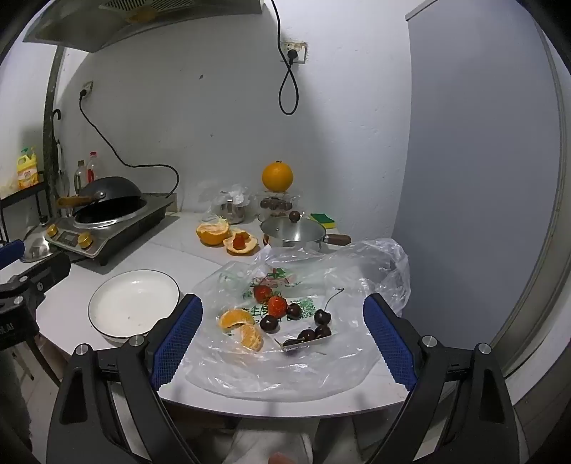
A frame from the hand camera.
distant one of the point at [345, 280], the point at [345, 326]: the point at [345, 280]
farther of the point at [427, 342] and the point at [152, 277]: the point at [152, 277]
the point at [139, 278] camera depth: 0.370 metres
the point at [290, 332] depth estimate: 0.329 metres
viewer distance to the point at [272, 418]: 0.193 metres
